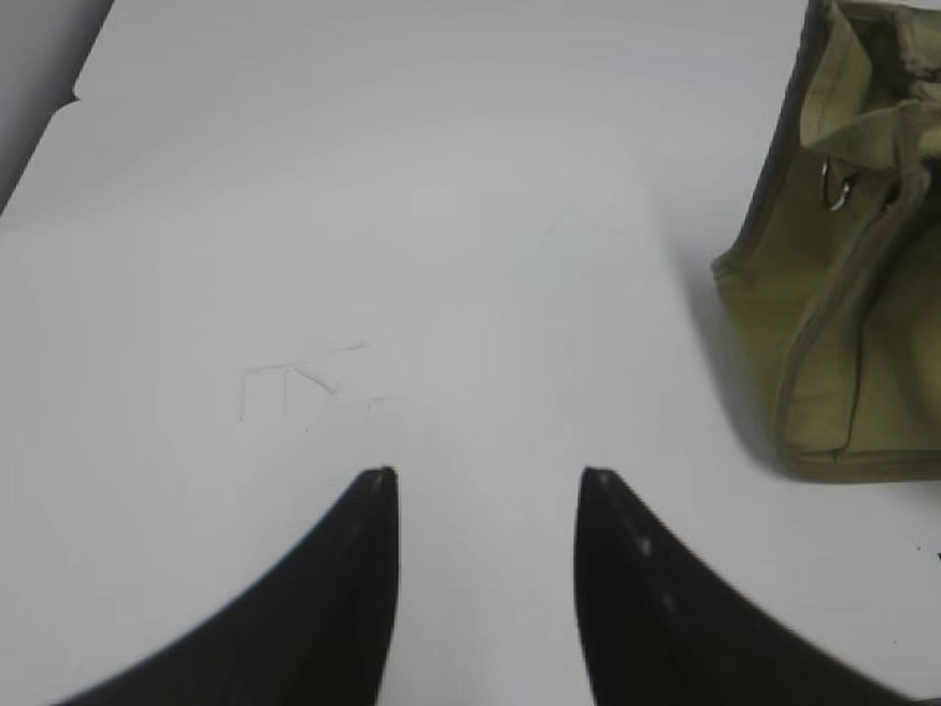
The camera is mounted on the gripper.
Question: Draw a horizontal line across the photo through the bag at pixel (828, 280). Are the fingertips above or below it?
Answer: below

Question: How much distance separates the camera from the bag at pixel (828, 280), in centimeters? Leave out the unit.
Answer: 32

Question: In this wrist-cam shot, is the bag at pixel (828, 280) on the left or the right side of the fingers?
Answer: right

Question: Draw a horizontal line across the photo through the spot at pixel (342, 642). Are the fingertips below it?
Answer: no

